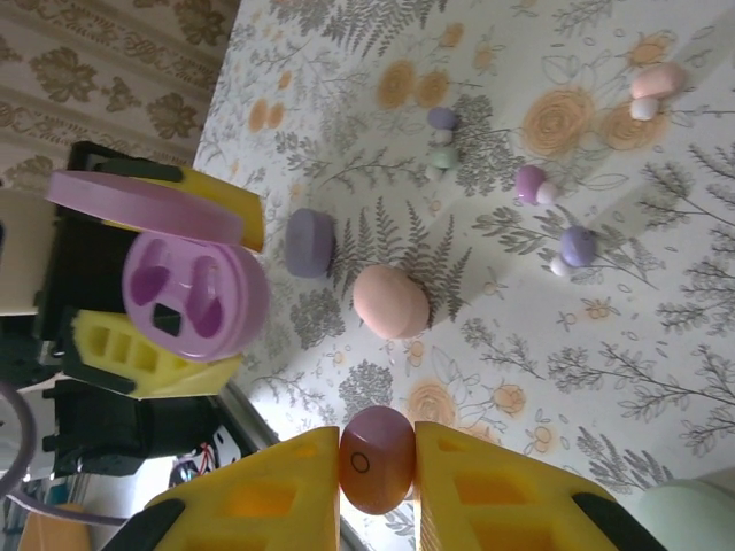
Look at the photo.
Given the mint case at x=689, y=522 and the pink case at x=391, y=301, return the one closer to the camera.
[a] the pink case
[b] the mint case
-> [b] the mint case
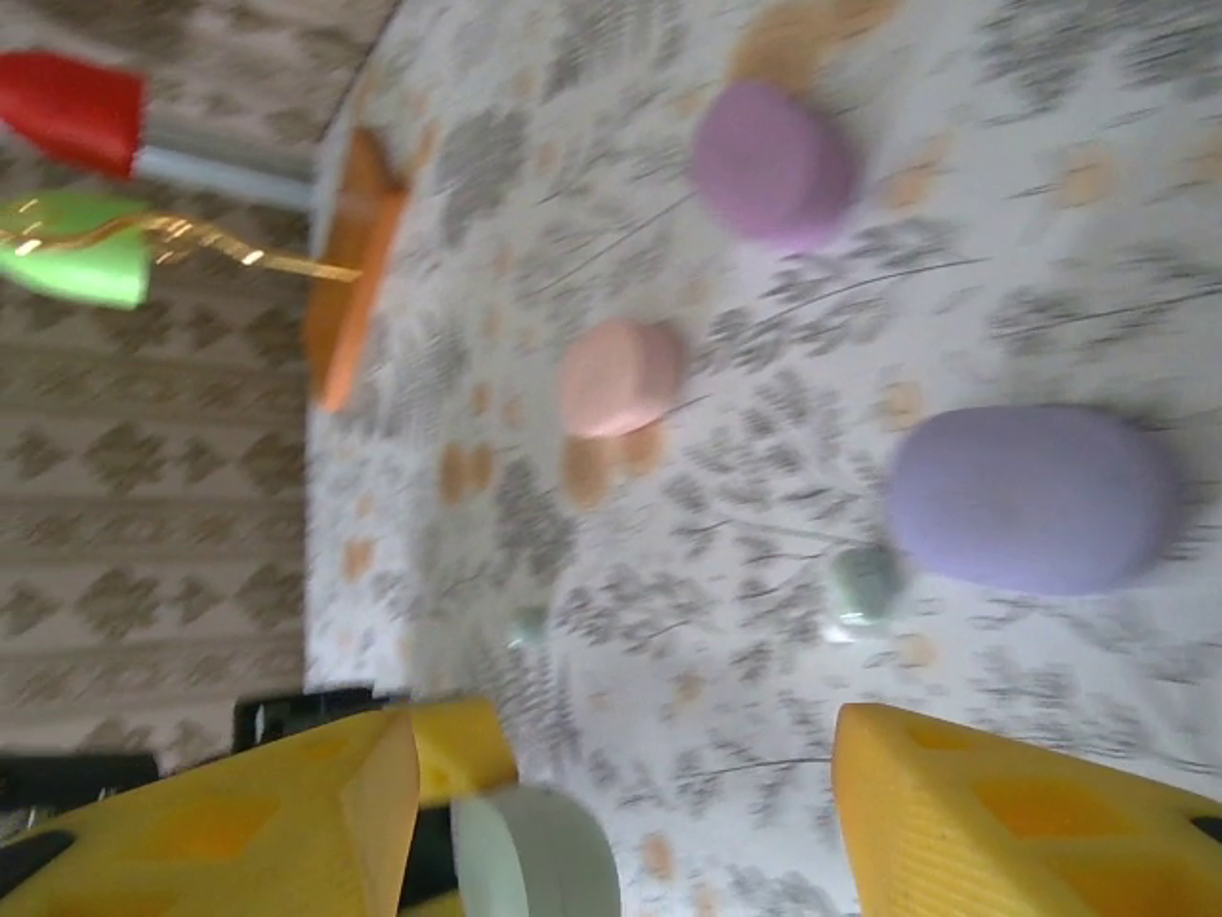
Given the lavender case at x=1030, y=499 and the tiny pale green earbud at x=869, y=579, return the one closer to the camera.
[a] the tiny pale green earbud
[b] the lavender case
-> [b] the lavender case
